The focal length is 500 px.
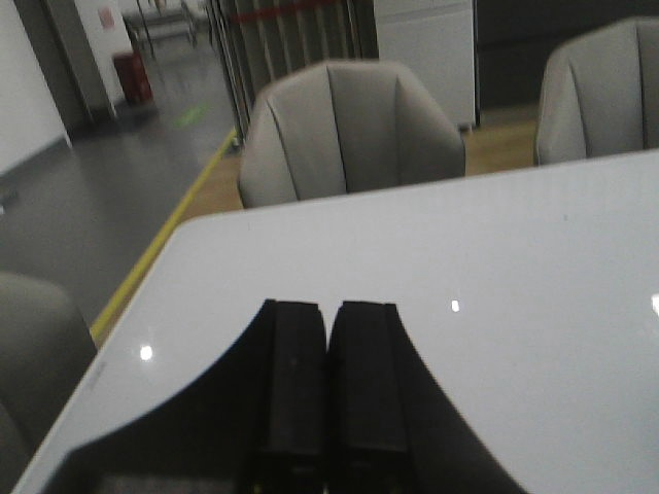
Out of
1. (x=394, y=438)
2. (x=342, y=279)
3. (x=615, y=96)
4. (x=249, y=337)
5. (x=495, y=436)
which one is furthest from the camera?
(x=615, y=96)

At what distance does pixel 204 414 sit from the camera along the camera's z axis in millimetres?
72

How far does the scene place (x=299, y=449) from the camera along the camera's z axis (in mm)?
71

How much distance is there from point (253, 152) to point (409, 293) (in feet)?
1.86

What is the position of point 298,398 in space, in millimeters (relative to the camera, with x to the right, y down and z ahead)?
(-5, 28, 81)

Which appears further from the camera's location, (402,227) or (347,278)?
(402,227)

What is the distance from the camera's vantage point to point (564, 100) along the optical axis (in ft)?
3.18

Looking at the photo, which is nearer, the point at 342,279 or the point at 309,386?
the point at 309,386

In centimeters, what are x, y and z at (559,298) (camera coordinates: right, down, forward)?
(25.5, 8.3, 56.6)

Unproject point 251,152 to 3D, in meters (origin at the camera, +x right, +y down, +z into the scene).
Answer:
(-0.167, -0.151, 1.071)

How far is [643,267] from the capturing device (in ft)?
1.94

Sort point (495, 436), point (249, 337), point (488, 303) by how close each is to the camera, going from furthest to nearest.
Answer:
point (488, 303)
point (495, 436)
point (249, 337)

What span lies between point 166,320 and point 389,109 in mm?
669

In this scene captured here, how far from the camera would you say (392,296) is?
62.3cm

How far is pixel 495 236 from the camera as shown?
2.320 ft

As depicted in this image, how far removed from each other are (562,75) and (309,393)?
1.05 metres

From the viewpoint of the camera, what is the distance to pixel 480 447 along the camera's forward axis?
7.2cm

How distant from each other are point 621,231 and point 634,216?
0.04 meters

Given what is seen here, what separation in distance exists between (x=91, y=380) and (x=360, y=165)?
0.73 metres

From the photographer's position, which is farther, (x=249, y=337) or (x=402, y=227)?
(x=402, y=227)

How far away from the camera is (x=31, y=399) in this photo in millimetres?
714

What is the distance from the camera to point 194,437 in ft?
0.22

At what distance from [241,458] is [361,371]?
0.03m
